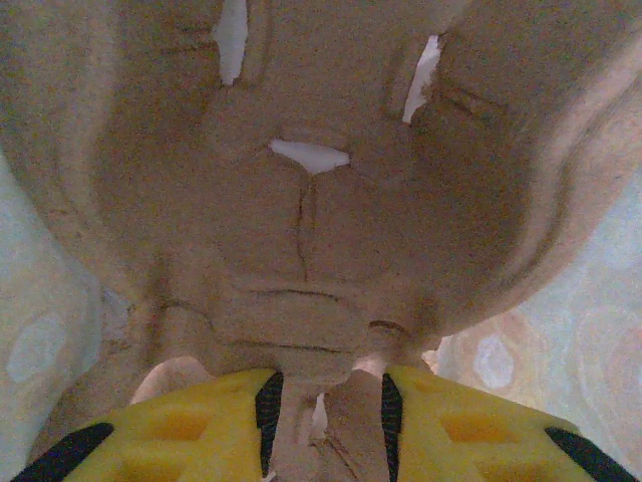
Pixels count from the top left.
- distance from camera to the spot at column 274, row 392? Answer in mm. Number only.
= 85
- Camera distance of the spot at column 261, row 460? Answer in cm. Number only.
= 8.0
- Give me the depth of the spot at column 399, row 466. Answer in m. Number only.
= 0.074
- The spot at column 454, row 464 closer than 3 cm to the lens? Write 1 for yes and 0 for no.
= 0
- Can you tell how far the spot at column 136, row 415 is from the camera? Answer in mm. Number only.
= 65
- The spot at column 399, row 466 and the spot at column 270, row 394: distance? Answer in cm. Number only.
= 2.9
